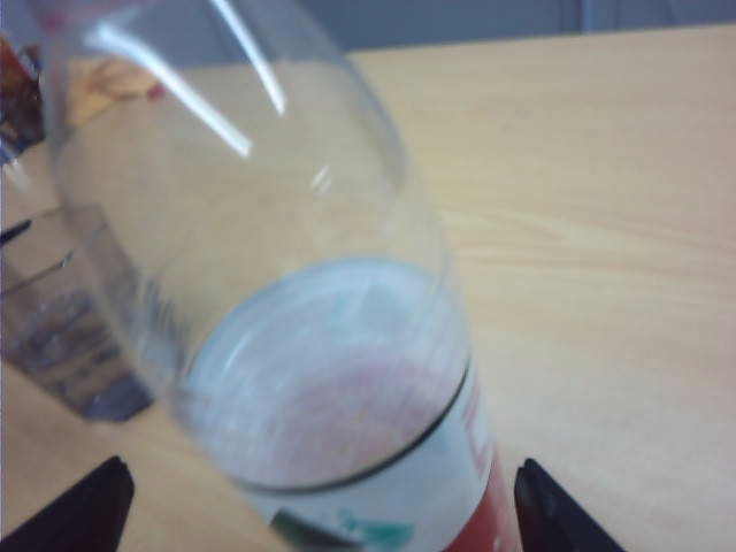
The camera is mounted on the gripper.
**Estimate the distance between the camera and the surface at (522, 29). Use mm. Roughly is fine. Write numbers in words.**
one thousand seven hundred fifty millimetres

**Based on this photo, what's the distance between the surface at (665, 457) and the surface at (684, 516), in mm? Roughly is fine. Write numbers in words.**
twenty-four millimetres

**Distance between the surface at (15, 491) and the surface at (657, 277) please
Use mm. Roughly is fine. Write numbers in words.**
three hundred sixty-one millimetres

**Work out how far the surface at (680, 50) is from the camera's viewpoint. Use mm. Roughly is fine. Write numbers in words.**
five hundred millimetres

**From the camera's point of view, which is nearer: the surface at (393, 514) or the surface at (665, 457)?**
the surface at (393, 514)

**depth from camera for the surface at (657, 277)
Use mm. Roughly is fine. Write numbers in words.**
two hundred eighty-two millimetres

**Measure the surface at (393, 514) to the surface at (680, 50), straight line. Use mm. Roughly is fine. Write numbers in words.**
five hundred fifty-eight millimetres

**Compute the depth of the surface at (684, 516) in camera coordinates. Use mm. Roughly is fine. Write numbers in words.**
one hundred eighty-nine millimetres

